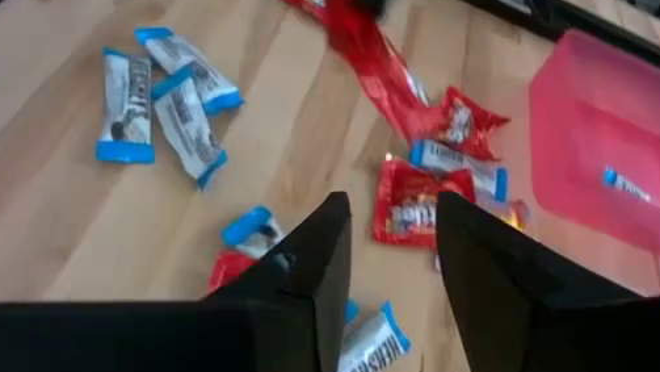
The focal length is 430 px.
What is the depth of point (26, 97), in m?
0.277
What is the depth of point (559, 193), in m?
0.357
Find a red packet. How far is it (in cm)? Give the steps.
Location: (416, 204)
Edge pixels: (415, 247), (429, 172)
Apparent size = √((429 - 415)² + (247 - 172)²) = 76 px
Actual size ≈ 6.0 cm
Depth = focal length × actual size / apparent size = 430 × 6.0 / 76 = 33.9 cm
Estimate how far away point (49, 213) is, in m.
0.246
